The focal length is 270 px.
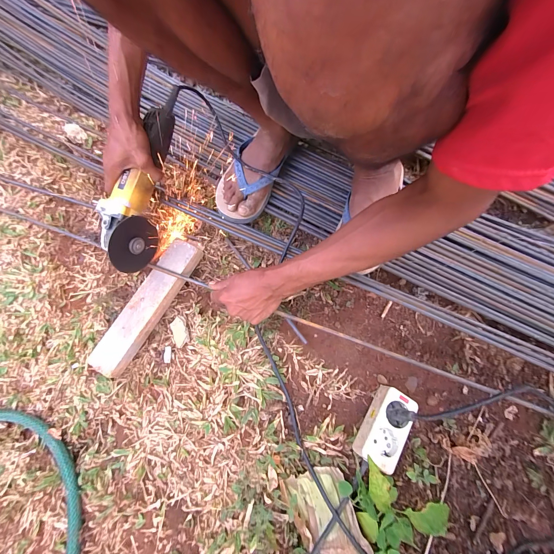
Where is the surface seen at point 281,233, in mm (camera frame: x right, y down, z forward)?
(10, -91, 564)

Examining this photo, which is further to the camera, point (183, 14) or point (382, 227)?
point (382, 227)

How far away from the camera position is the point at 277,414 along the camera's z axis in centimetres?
46.7

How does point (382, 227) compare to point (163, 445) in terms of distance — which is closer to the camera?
point (382, 227)

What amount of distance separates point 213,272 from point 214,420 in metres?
0.272

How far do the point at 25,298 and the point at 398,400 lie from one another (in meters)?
0.735

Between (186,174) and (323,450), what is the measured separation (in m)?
0.590

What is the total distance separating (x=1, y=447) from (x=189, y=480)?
373 millimetres

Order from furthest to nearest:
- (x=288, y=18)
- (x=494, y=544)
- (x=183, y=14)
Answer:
(x=494, y=544), (x=183, y=14), (x=288, y=18)

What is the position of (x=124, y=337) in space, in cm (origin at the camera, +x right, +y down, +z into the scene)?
(-27.5, 10.9, 48.5)

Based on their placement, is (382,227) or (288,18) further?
(382,227)

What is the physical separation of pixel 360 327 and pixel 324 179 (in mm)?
308

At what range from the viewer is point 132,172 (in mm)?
464

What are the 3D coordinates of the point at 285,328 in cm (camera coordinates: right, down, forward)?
(1.6, 9.8, 50.7)

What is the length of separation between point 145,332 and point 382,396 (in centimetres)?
43.1

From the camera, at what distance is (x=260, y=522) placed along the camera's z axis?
1.415 ft

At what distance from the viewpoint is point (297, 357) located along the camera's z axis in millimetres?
487

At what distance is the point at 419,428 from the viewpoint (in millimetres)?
447

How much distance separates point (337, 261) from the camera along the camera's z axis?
363 millimetres

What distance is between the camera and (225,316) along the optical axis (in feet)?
1.685

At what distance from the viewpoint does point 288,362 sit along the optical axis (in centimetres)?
48.7

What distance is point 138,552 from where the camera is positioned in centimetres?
45.9

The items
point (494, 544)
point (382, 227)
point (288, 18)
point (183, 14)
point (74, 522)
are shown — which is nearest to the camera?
point (288, 18)
